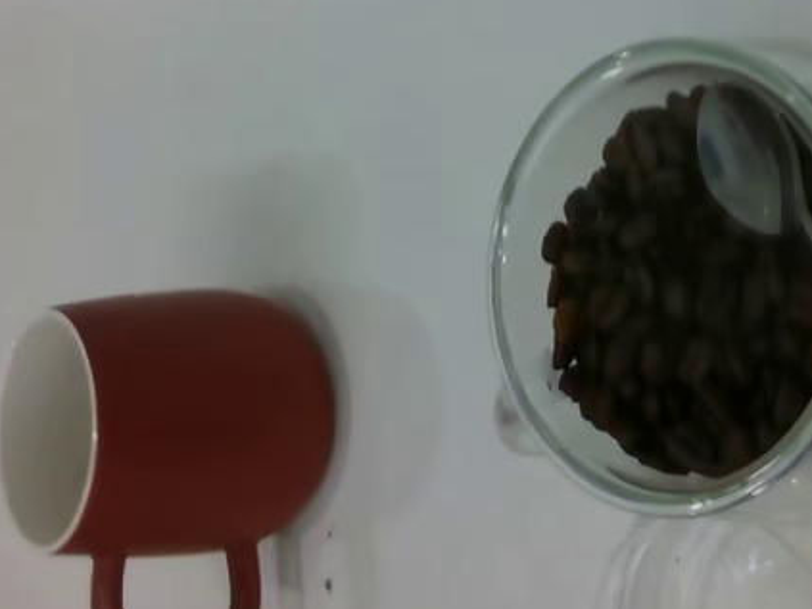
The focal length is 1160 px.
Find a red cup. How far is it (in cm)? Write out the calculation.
Pixel: (167, 417)
Edges: (0, 474), (323, 474)
Size in pixels = 323 - 0 = 323 px
Actual size ≈ 10.7 cm
Depth = focal length × actual size / size in pixels = 1160 × 10.7 / 323 = 38.4 cm
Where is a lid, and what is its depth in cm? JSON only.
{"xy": [715, 590], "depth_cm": 29.1}
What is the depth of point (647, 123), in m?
0.231
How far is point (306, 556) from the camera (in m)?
0.416
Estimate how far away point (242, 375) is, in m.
0.382
